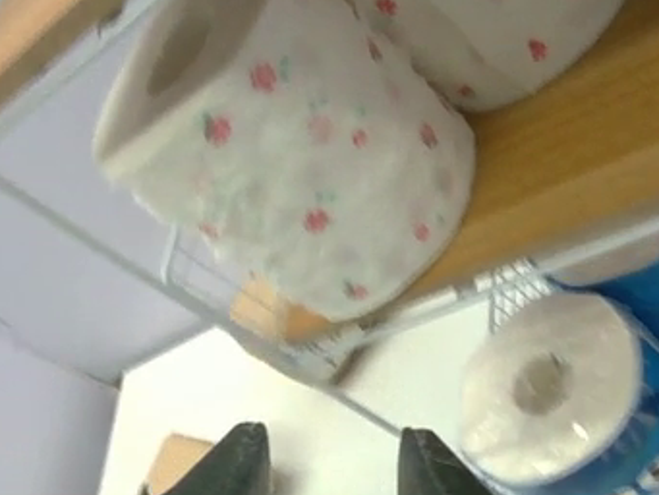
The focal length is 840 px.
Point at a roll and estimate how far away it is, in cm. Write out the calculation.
Location: (283, 140)
Edge pixels: (207, 241), (379, 35)
Apparent size = sqrt((379 - 207)^2 + (241 - 35)^2) = 268 px
Real size ≈ 9.8 cm
Depth = focal length * real size / apparent size = 840 * 9.8 / 268 = 30.7 cm
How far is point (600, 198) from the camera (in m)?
0.287
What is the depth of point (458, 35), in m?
0.310
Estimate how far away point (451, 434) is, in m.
0.630
